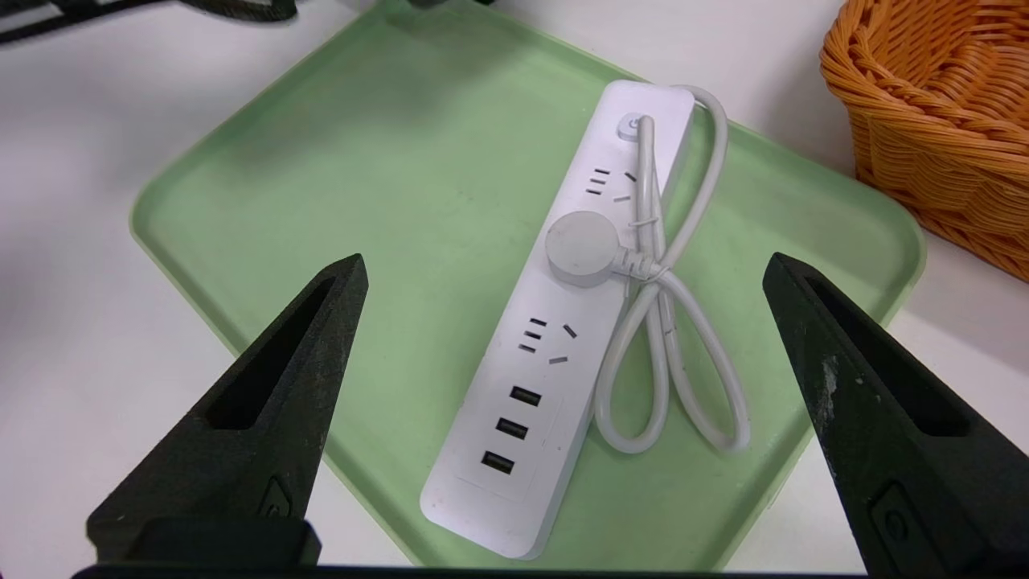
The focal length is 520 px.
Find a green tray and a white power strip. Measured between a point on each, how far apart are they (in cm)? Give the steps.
Green tray: at (395, 158), depth: about 32.4 cm
White power strip: at (505, 463), depth: about 20.2 cm
Gap in the image plane: about 16.7 cm
Depth gap = 32.4 - 20.2 = 12.2 cm
Total distance = sqrt(gap in the image plane^2 + depth gap^2) = sqrt(16.7^2 + 12.2^2) = 20.7 cm
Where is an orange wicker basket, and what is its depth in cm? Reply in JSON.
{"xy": [923, 57], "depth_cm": 26.8}
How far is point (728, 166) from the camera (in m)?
0.285
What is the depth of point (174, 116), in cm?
37.7
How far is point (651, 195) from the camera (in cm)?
23.6
